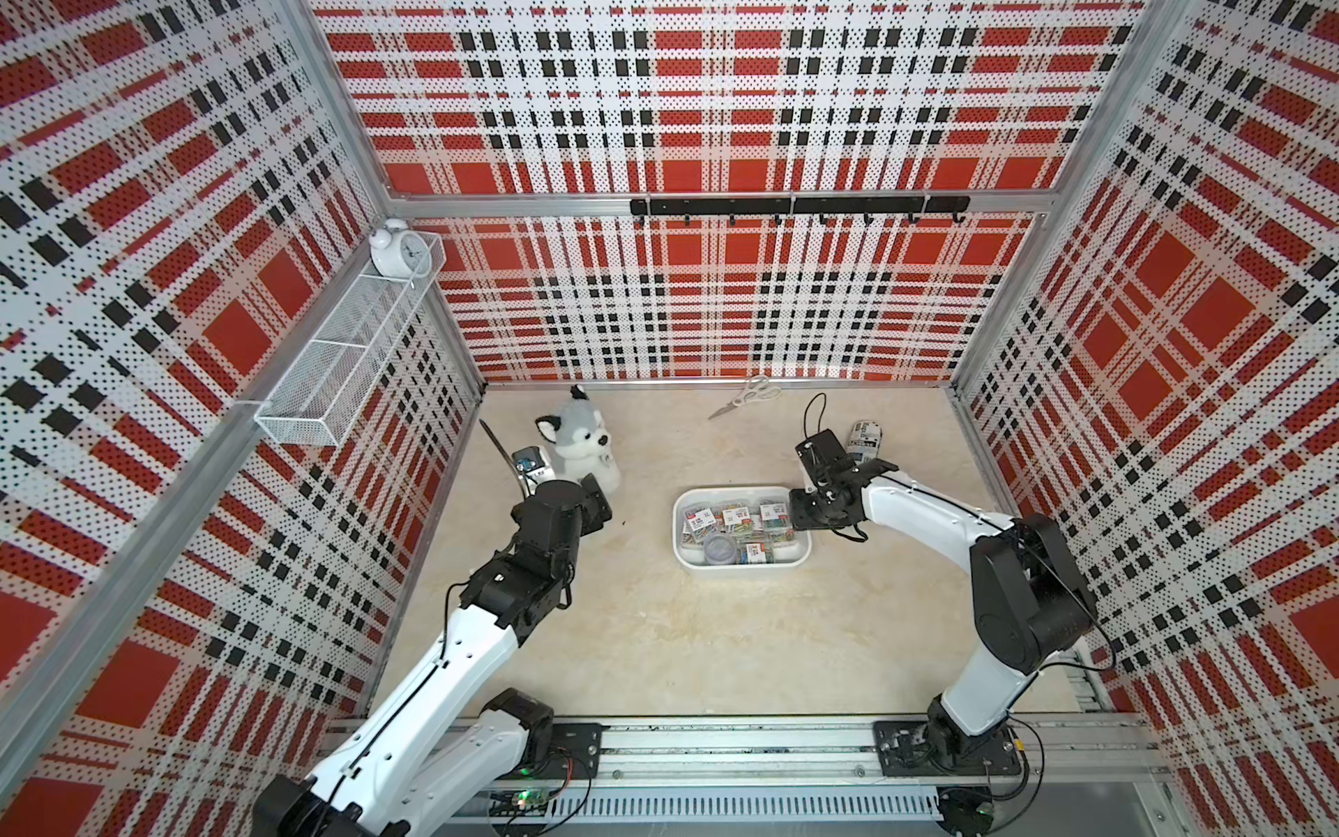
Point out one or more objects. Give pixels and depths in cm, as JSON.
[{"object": "aluminium base rail", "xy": [741, 774], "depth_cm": 74.1}, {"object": "white handled scissors", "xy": [757, 387], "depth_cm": 122.6}, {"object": "black hook rail", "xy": [775, 206], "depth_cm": 90.4}, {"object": "white alarm clock", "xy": [396, 252], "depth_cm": 81.1}, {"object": "white wire mesh shelf", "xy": [319, 402], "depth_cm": 69.5}]
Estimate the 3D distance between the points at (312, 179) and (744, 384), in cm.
88.2
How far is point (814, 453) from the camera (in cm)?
76.4
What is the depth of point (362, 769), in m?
0.407
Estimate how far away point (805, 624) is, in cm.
87.9
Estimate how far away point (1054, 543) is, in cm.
49.1
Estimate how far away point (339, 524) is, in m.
0.803
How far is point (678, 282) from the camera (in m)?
1.085
